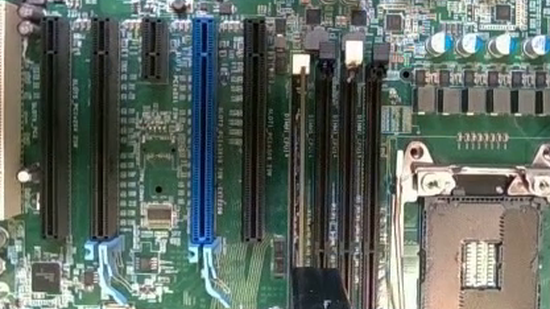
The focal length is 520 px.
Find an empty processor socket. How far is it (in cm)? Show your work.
Pixel: (487, 256)
Edge pixels: (426, 260), (537, 265)
Size in pixels = √((537 - 426)² + (265 - 260)²) = 111 px
Real size ≈ 4.7 cm
Distance from the camera = focal length · real size / size in pixels = 520 · 4.7 / 111 = 22.0 cm
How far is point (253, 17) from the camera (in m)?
0.21
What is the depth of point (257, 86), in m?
0.21
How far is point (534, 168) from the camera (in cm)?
21.8
